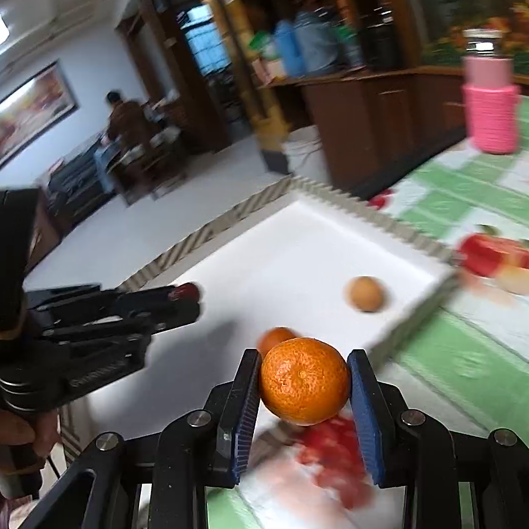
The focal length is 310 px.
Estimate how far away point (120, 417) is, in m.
0.22
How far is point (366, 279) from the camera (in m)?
0.23
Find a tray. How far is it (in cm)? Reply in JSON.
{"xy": [296, 244], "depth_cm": 31.1}
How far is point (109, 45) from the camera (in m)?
3.02
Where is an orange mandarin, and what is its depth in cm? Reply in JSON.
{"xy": [304, 380], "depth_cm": 10.3}
